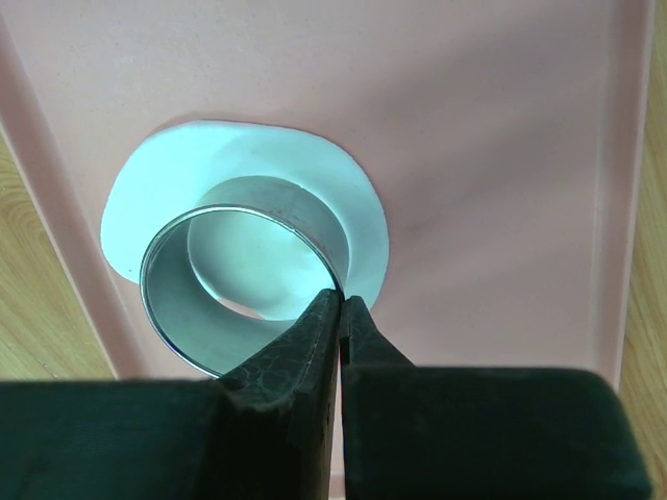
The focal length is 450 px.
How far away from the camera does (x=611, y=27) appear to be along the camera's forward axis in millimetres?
141

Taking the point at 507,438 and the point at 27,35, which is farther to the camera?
the point at 27,35

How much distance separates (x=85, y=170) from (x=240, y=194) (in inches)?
2.83

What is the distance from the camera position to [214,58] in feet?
0.518

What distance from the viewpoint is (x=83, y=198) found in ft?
0.605

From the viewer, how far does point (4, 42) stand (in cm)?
16.1

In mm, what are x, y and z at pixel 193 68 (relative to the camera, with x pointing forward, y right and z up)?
(160, -49, 64)

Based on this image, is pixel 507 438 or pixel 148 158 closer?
pixel 507 438

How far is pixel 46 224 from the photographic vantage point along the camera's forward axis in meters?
0.187

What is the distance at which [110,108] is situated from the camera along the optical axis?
6.63 inches

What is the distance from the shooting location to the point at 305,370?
0.086 metres

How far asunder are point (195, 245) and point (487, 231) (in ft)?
0.377

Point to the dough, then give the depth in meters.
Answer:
(265, 156), 0.167 meters

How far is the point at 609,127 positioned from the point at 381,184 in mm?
84

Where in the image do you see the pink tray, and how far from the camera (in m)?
[504,156], 0.162 m

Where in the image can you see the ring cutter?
(194,313)

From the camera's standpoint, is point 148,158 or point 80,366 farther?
point 80,366

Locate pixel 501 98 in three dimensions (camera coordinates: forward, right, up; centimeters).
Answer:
(15.4, 6.0, 5.4)

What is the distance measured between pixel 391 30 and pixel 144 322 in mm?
161

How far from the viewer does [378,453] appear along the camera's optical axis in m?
0.033
